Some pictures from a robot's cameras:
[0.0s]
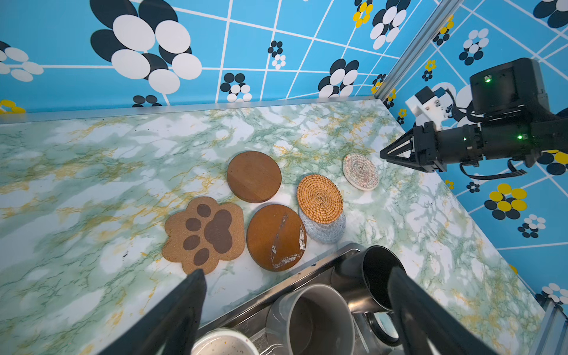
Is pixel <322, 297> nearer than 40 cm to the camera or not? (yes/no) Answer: yes
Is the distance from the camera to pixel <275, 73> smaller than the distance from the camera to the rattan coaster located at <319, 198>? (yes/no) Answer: no
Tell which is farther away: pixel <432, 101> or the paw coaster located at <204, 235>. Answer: pixel <432, 101>
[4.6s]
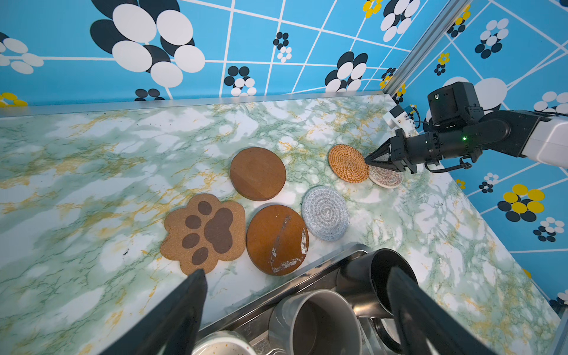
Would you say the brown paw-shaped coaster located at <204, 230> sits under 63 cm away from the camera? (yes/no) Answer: yes
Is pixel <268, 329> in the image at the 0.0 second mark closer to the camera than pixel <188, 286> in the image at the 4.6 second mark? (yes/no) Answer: no
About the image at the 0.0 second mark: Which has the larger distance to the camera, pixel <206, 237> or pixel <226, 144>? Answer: pixel <226, 144>
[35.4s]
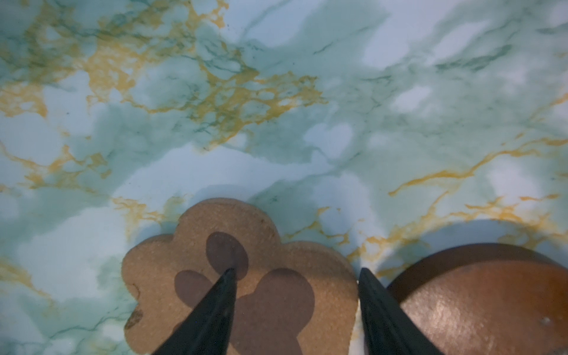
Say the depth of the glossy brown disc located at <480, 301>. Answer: 8.4 cm
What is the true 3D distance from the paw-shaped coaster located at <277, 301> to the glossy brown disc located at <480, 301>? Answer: 8.8 cm
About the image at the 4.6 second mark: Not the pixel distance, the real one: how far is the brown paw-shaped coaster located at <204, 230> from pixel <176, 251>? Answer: 4.5 cm
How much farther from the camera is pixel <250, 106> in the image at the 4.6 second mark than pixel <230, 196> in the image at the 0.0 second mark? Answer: 11.0 cm
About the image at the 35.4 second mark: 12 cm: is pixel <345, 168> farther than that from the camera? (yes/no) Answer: no
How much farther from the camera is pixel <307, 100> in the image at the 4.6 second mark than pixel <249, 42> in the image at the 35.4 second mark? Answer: 48.2 cm
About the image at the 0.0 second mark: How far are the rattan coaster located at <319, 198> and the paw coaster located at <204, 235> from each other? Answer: 23.0 cm
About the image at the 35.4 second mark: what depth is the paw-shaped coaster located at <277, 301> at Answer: 9.8 cm
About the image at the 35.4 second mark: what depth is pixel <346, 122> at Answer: 8.8 cm
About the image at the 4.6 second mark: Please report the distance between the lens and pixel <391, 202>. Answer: 47.6 cm
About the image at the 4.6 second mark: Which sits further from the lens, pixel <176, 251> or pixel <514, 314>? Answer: pixel <514, 314>
